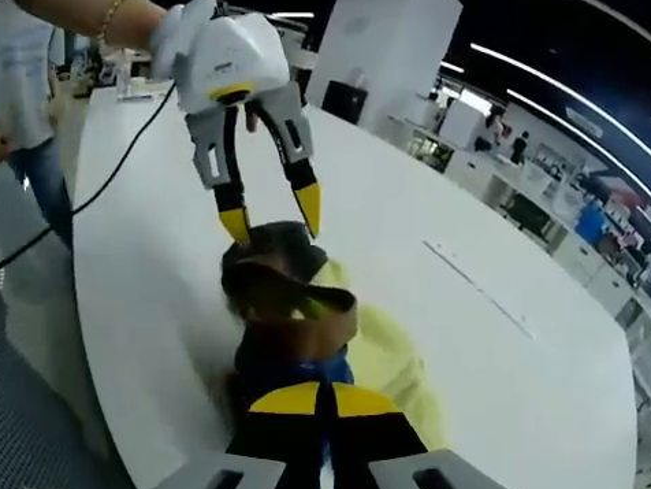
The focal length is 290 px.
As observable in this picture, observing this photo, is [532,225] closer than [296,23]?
Yes

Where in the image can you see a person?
(19, 66)

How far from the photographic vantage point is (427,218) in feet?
2.20

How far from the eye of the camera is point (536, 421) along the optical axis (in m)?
0.26

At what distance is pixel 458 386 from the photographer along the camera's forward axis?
294 millimetres

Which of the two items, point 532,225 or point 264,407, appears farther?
point 532,225

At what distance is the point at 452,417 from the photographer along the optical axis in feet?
0.84

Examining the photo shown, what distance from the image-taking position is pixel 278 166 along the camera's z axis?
2.164 ft

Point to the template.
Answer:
(400, 371)

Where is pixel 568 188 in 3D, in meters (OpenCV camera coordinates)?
(1.931, -0.474, 1.679)

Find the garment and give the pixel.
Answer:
[290,304]

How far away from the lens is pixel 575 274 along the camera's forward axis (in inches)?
63.39

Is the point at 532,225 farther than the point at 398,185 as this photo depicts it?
Yes

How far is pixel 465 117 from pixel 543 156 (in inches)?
231.71

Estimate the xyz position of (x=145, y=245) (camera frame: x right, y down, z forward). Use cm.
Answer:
(-23.9, 0.0, 33.3)

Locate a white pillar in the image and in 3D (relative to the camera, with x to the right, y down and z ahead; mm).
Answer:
[387, 25], at (623, -2231, 2277)

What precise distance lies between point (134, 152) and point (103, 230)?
309 mm

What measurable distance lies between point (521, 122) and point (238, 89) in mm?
8298

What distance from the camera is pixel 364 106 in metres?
2.75

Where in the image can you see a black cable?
[116, 170]

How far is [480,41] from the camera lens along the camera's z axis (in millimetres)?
3709

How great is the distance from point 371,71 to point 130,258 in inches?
117.25
